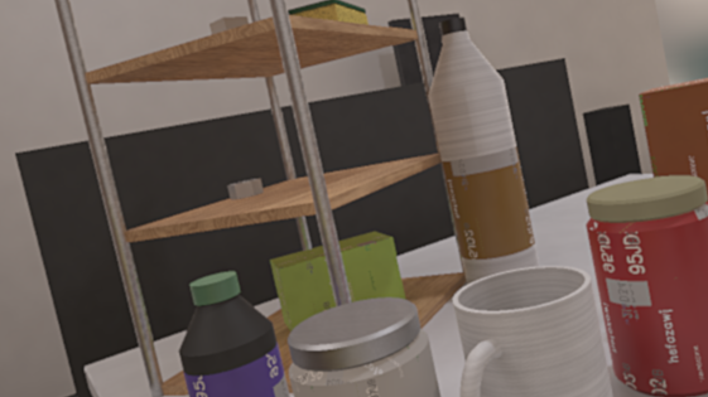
Taking 80 centimetres as the threshold, is the bottle at (237, 385) beyond it from the camera? Write 1 for yes and 0 for no.

0

Guess how far the jar at (663, 286) is from the lens. Answer in centimeters. Write numbers in words.

thirty-eight centimetres

Estimate the camera's range to the surface at (51, 287). Answer in centimeters. Write numbers in words.

ninety-one centimetres

distance from camera to the surface at (675, 279) (centimeters)? Write numbers in words.

thirty-eight centimetres

